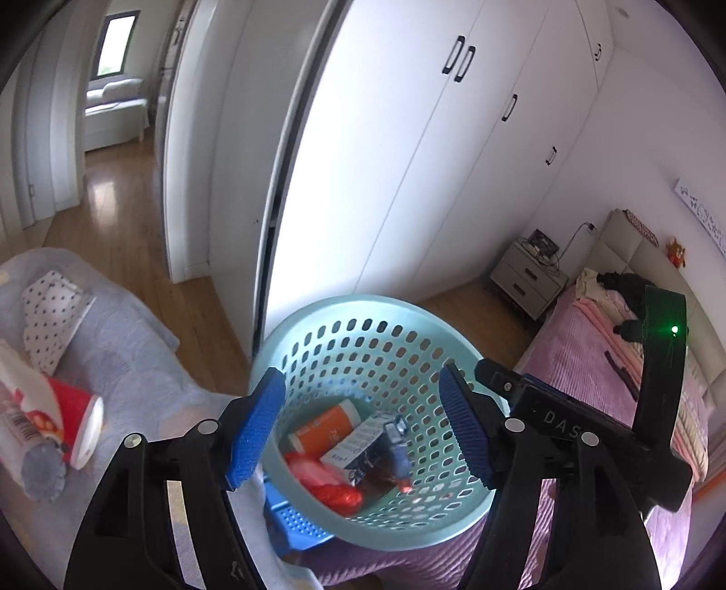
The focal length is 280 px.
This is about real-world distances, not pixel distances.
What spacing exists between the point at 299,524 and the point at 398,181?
0.782 m

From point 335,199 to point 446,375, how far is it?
0.564m

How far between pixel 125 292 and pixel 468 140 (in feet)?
3.054

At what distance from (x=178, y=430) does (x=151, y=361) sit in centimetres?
5.6

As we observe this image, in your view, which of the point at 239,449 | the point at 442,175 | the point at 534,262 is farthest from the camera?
the point at 534,262

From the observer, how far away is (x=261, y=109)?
1.625 feet

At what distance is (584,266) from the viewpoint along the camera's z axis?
58.15 inches

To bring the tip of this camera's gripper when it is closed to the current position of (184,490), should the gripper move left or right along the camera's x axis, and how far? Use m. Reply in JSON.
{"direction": "left", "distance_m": 0.043}

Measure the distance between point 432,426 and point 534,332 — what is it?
1.740 metres

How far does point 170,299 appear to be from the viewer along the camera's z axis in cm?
100.2

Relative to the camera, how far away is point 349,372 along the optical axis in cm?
39.2

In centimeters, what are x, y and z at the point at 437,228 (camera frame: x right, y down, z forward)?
(28.9, -27.6, 103.3)

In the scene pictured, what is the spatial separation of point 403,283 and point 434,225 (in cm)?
30.2

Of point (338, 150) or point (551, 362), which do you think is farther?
point (551, 362)

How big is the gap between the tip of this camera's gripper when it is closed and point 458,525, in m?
0.164

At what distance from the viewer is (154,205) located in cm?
143.3

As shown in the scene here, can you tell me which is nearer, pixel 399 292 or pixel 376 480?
pixel 376 480

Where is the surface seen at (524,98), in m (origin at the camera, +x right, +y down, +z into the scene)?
(0.611, -0.760, 0.715)

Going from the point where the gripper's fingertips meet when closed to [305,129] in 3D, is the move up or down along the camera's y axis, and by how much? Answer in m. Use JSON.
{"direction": "up", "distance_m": 0.332}

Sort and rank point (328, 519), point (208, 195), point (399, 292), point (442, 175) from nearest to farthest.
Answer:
point (328, 519) < point (442, 175) < point (208, 195) < point (399, 292)

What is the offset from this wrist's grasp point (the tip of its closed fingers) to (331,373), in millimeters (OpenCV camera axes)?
(-43, 69, 250)

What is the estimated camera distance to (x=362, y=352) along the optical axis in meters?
0.368

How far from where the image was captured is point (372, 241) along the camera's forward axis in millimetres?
828

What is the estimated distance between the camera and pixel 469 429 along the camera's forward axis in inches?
3.18

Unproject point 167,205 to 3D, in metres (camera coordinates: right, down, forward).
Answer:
(-0.736, -0.353, 0.818)

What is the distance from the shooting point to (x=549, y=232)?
1747 mm

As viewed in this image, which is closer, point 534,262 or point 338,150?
point 338,150
